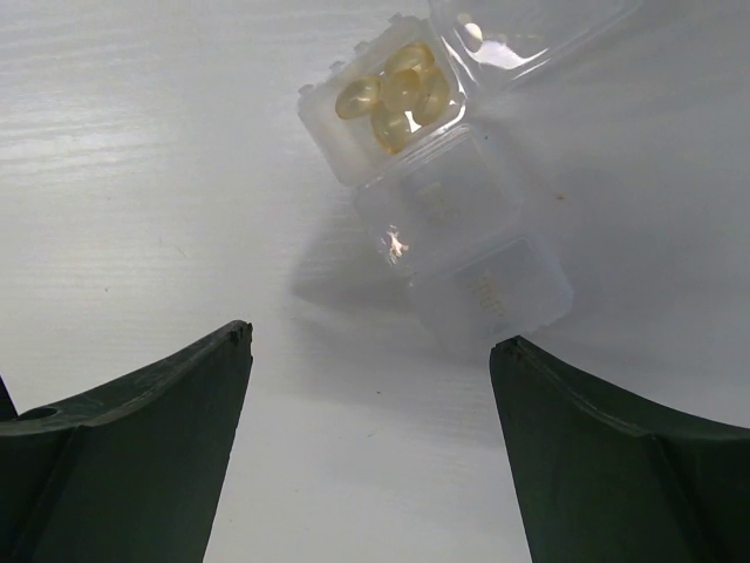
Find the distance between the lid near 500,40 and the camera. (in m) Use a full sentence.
Along the camera's viewing axis, the lid near 500,40 is 0.120 meters out.
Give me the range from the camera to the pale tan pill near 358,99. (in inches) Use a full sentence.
In this image, the depth of the pale tan pill near 358,99 is roughly 5.3 inches.
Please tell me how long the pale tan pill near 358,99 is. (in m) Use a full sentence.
The span of the pale tan pill near 358,99 along its longest direction is 0.016 meters.
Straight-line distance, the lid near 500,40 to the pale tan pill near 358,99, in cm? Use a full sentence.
In the real scene, the lid near 500,40 and the pale tan pill near 358,99 are separated by 4.2 centimeters, point to point.
